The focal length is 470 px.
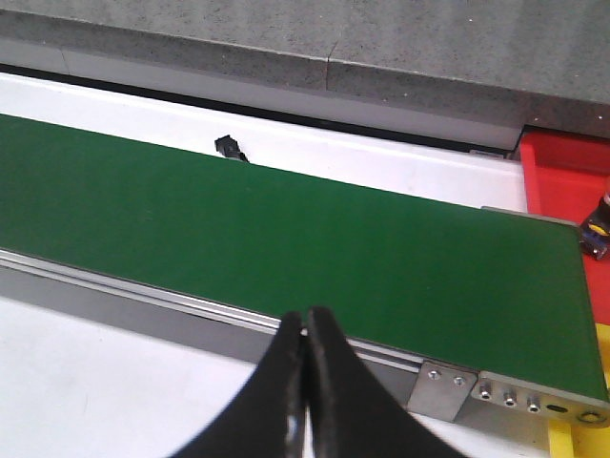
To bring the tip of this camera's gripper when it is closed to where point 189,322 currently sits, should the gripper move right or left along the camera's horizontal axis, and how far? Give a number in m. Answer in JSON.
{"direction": "left", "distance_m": 0.085}

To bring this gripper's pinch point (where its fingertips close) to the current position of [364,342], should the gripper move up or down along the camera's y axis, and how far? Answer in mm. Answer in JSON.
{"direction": "down", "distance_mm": 47}

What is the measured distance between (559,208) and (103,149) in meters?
0.46

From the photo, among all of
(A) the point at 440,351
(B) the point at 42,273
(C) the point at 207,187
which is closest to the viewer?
(A) the point at 440,351

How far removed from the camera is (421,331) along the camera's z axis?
0.30 meters

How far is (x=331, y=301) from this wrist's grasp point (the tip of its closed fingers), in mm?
205

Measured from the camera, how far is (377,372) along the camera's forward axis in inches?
12.51

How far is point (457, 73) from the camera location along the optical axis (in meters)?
0.50

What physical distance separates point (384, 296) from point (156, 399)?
0.18m

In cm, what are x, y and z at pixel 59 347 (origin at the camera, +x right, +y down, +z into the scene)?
(-18.8, 10.1, 36.7)

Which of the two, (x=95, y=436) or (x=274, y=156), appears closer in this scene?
(x=95, y=436)

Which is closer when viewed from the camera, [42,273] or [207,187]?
[42,273]

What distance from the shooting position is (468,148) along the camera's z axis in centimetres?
55.9

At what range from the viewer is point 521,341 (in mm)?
302

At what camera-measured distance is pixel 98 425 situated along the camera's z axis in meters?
0.33

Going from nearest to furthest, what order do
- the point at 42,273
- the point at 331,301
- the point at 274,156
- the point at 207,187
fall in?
1. the point at 331,301
2. the point at 42,273
3. the point at 207,187
4. the point at 274,156

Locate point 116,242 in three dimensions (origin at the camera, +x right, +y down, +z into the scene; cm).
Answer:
(-13.8, 1.9, 35.1)

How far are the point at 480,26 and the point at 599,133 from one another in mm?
195

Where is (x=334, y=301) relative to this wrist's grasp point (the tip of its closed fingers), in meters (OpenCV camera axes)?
(0.019, 0.025, 0.203)

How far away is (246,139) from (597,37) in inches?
17.18

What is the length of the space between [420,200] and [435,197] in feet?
0.39

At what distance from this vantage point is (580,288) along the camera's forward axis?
1.097 ft

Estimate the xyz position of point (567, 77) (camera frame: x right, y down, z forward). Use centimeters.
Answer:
(27.8, -14.7, 49.6)

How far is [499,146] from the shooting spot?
547mm

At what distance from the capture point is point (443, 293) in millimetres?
326

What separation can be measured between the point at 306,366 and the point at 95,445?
29.6 cm

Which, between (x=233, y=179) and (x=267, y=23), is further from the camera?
(x=267, y=23)
